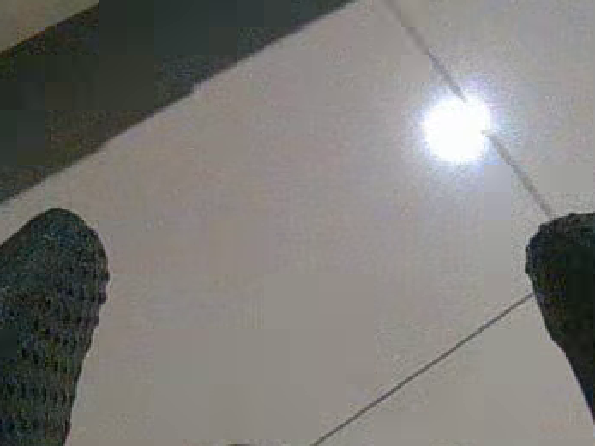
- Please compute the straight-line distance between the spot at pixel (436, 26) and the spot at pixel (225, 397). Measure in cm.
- Roughly 47.3 centimeters
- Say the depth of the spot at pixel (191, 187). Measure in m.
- Roughly 0.716 meters
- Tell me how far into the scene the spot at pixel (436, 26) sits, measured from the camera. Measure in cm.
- Roughly 79.6 centimeters
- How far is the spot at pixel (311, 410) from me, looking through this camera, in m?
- Roughly 0.663 meters
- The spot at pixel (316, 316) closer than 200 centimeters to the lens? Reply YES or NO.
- YES
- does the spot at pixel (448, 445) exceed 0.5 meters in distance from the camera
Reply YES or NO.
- YES
